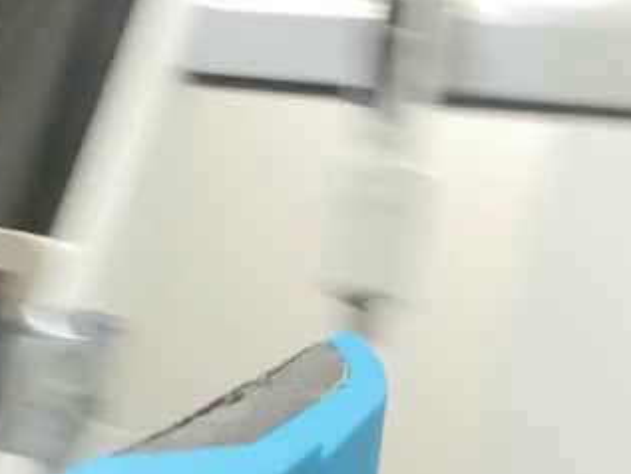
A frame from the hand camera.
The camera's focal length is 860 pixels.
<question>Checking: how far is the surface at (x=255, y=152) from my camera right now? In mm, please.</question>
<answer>Estimated at 1261 millimeters.</answer>
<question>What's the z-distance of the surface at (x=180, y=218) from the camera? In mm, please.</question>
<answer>Estimated at 1292 millimeters.</answer>
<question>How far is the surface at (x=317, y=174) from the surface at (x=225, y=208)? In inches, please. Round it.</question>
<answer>Around 6 inches, point to point.</answer>
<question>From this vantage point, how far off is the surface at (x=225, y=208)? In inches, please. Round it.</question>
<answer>Approximately 50 inches.</answer>
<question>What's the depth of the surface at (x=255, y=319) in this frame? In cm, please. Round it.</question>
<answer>The surface at (x=255, y=319) sits about 123 centimeters away.</answer>
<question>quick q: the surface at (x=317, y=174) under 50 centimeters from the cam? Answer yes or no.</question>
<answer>no</answer>
